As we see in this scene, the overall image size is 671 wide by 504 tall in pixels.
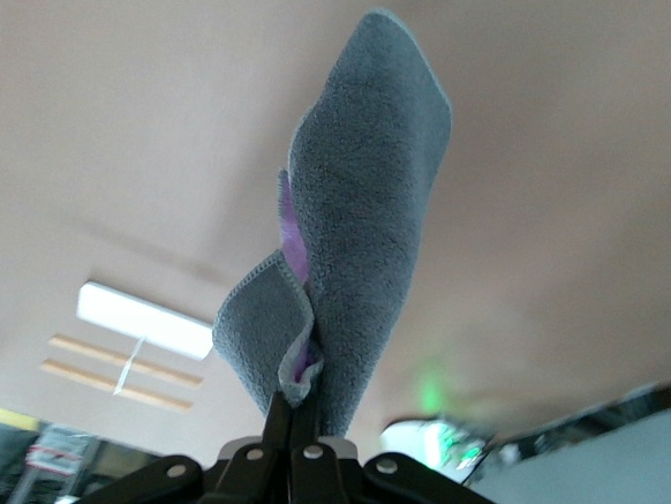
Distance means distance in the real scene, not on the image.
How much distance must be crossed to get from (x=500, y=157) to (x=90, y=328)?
2.575ft

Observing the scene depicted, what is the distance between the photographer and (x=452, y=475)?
0.942 meters

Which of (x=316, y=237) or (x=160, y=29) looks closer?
(x=316, y=237)

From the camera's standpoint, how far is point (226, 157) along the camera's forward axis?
20.87 inches

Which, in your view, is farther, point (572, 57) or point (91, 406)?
point (91, 406)

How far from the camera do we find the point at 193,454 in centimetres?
130.2

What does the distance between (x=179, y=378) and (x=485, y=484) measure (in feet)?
2.378

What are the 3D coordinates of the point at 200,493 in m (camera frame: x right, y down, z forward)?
(-0.033, 0.059, 0.108)

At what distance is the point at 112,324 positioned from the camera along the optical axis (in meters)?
0.815

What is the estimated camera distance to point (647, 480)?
2.508 feet

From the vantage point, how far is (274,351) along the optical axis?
0.160m

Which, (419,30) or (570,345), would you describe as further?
(570,345)

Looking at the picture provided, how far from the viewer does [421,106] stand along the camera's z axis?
20.2cm

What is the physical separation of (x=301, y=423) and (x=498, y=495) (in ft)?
3.409

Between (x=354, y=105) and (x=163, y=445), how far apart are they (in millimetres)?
1345

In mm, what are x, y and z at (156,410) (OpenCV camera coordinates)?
(-444, 390, 1088)

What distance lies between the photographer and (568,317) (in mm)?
678

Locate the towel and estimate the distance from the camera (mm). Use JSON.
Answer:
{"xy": [357, 250], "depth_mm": 170}
